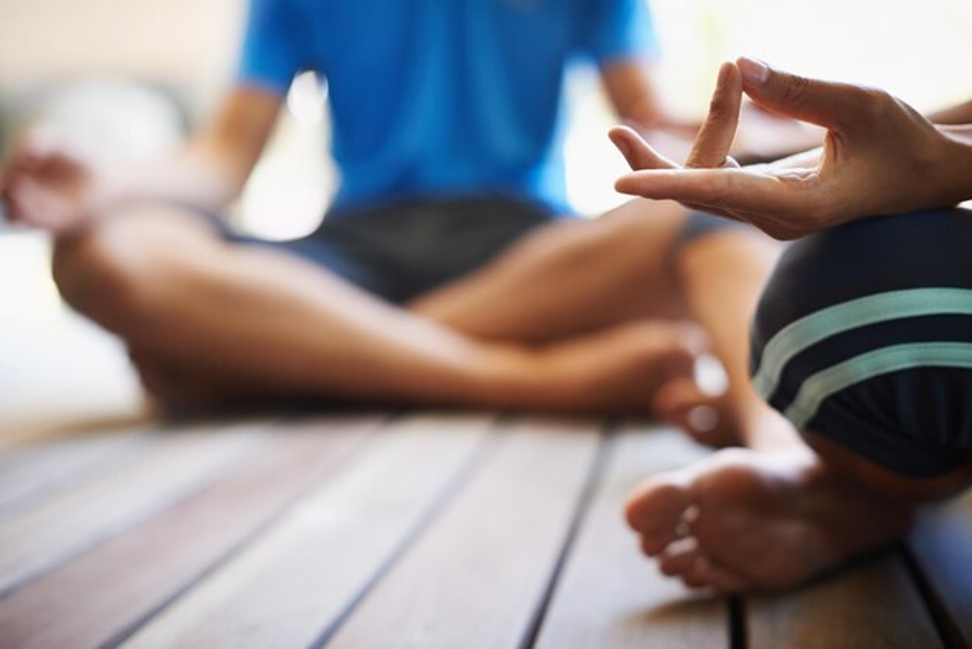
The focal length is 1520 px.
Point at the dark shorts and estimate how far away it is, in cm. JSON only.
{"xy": [429, 239], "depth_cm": 134.3}
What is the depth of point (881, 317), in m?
0.763
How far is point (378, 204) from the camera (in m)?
1.402
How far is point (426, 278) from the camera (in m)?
1.346
